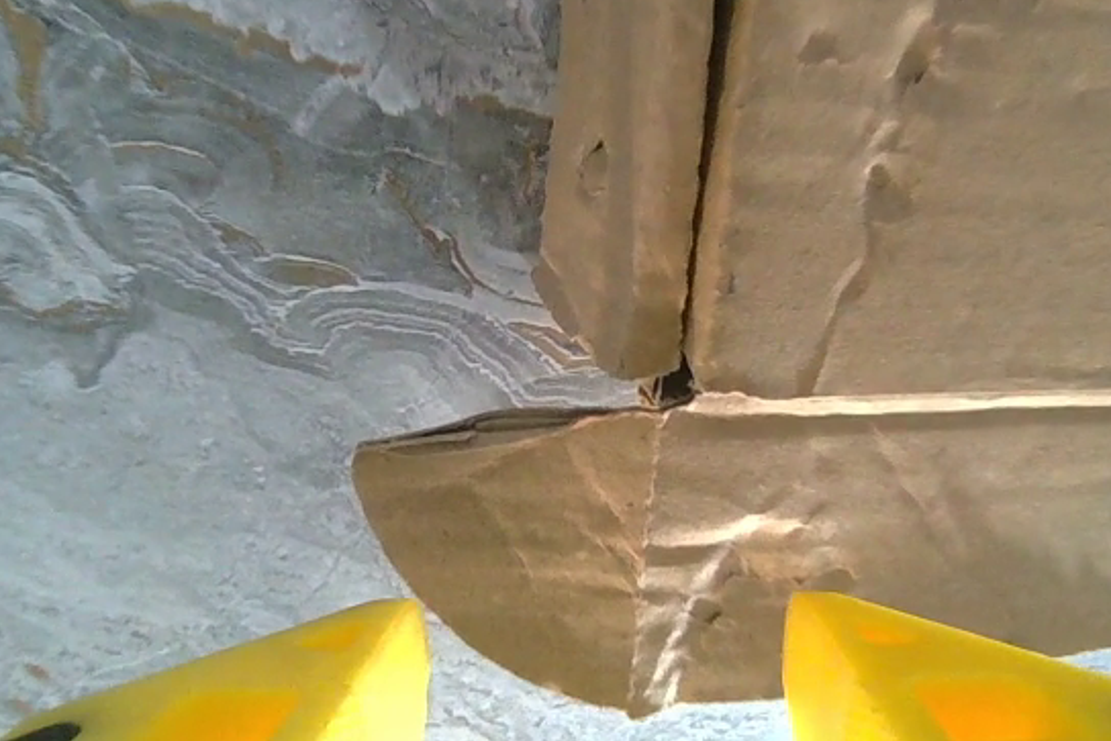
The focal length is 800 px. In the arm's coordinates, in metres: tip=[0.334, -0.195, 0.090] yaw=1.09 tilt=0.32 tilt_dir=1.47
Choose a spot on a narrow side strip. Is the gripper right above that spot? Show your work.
Narrow side strip: at (632, 94)
Where the gripper would land: (570, 572)
Offset right in the image: about 0.012 m
Offset up in the image: about 0.059 m
Image right, in the arm's axes = (cos(yaw), sin(yaw)) = (cos(1.09), sin(1.09)) = (0.462, 0.887)
Image up, in the arm's axes = (-sin(yaw), cos(yaw)) = (-0.887, 0.462)
Move = offset right * image right + offset up * image up = 0.012 * (0.462, 0.887) + 0.059 * (-0.887, 0.462) = (-0.047, 0.038) m
New position = tip + move = (0.334, -0.195) + (-0.047, 0.038) = (0.287, -0.157) m
Length of the move = sqrt((-0.047)^2 + 0.038^2) = 0.060 m
Lined up (within 0.02 m)? 0.060 >= 0.02, so no
